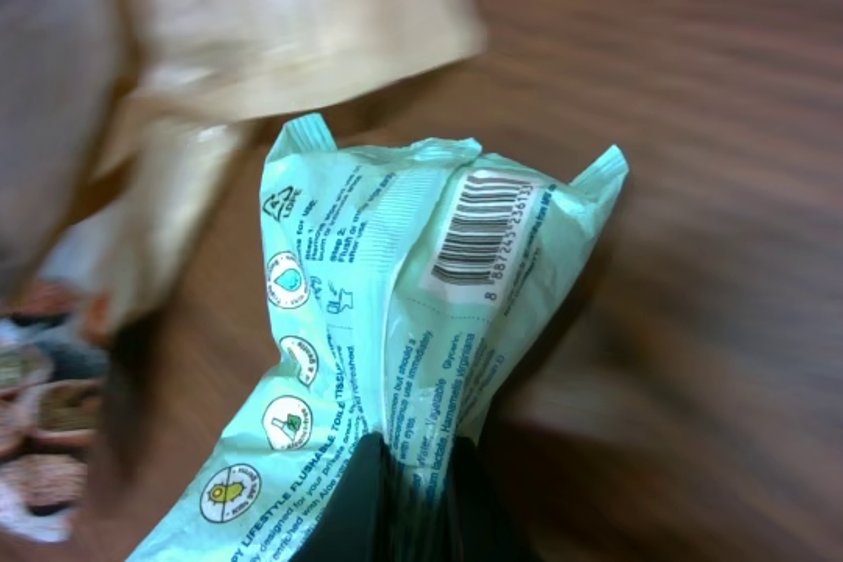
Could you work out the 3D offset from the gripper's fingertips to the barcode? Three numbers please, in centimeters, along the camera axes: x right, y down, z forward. (0.9, -4.3, -0.5)
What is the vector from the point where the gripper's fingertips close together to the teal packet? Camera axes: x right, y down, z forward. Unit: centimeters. (-0.1, -4.2, -0.4)
